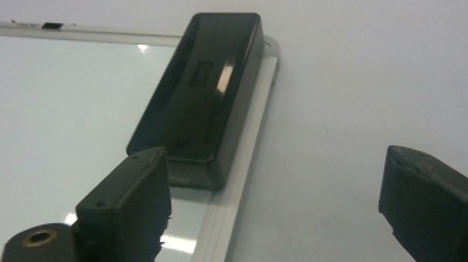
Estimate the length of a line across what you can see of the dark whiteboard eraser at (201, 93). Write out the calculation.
True size ≈ 5.4 cm
Endpoints: (165, 75), (245, 115)
Size in the image = √((245 − 165)² + (115 − 75)²) = 89 px
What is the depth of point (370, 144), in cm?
19.2
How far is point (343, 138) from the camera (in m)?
0.20
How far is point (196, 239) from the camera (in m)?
0.16
